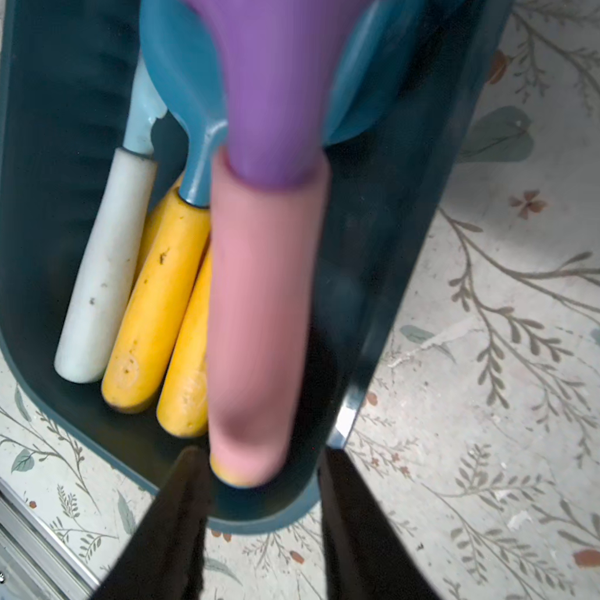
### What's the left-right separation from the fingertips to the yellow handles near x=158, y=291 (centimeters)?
Estimate: 4.7 cm left.

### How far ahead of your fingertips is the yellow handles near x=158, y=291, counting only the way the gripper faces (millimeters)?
Something like 74 mm.

